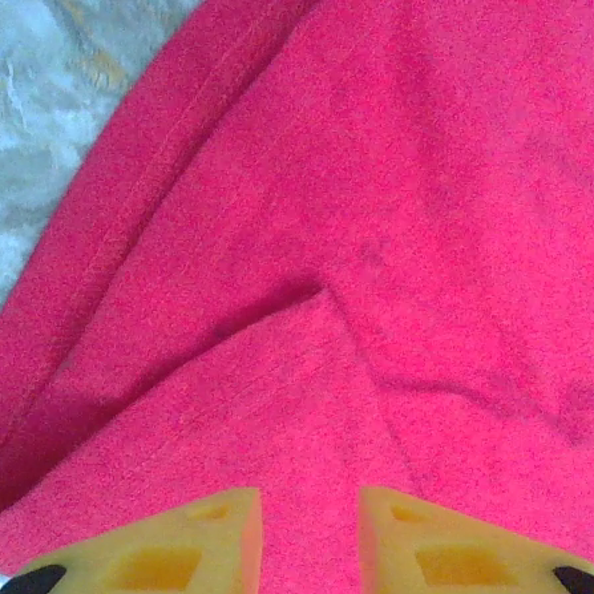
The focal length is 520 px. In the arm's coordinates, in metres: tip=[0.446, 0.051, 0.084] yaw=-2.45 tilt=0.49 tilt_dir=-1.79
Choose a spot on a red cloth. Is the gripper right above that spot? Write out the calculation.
Red cloth: pixel (396, 245)
Spot straight below the gripper: (217, 402)
Offset right in the image ≈ 0.061 m
Offset up in the image ≈ 0.047 m
Image right, in the arm's axes = (cos(yaw), sin(yaw)) = (cos(-2.45), sin(-2.45)) = (-0.770, -0.638)
Image up, in the arm's axes = (-sin(yaw), cos(yaw)) = (0.638, -0.770)
Move = offset right · image right + offset up · image up = 0.061 · (-0.770, -0.638) + 0.047 · (0.638, -0.770) = (-0.017, -0.075) m
Goal = tip + move = (0.446, 0.051) + (-0.017, -0.075) = (0.429, -0.024) m
Distance to move = √((-0.017)² + (-0.075)²) = 0.077 m
Lined up (within 0.02 m)? 0.077 ≥ 0.02, so no
